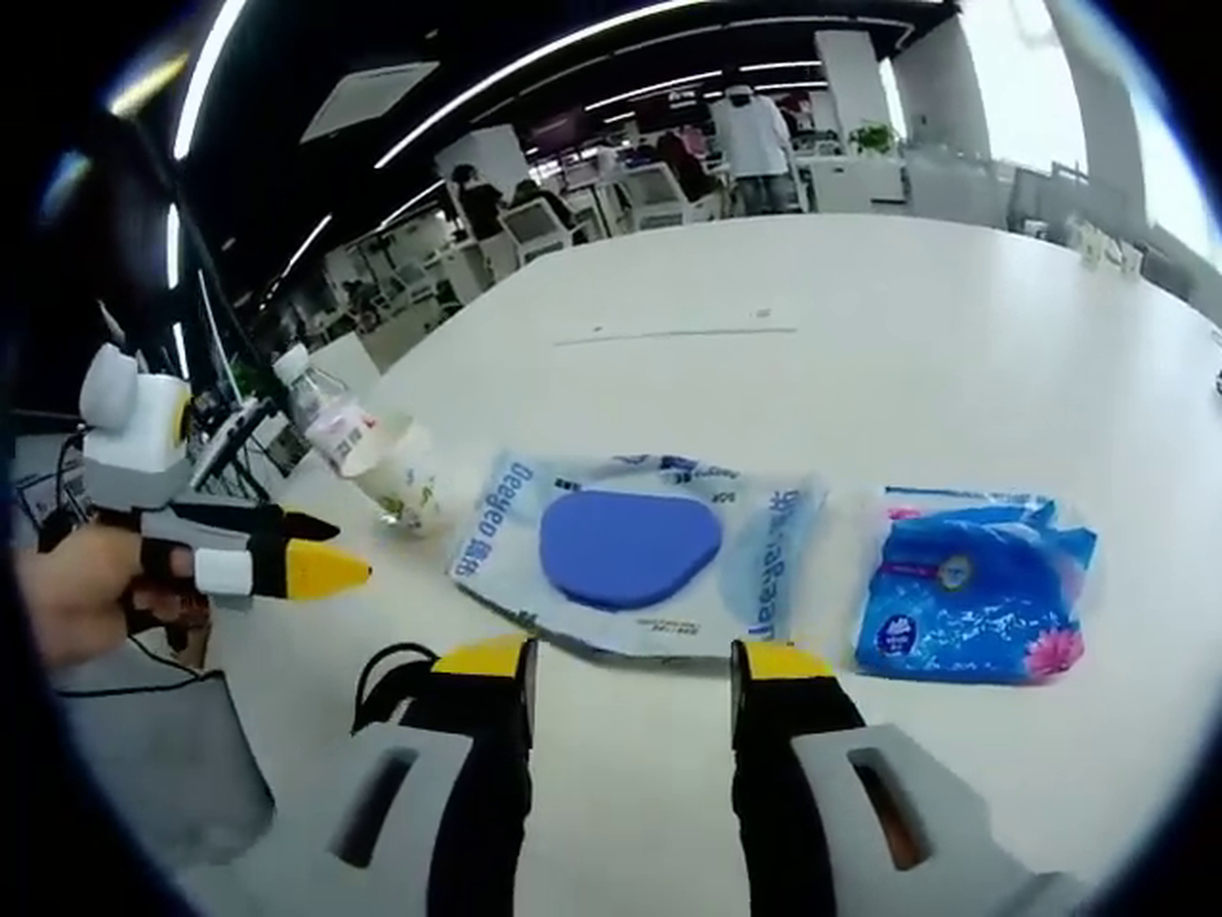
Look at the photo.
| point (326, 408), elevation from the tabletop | 12.1cm. |
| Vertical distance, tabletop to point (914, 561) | 2.1cm. |
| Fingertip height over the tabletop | 5.7cm. |
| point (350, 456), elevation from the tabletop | 7.9cm. |
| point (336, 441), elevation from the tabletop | 9.5cm. |
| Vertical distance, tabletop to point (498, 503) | 1.9cm. |
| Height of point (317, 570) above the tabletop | 9.6cm. |
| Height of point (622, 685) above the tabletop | 0.0cm. |
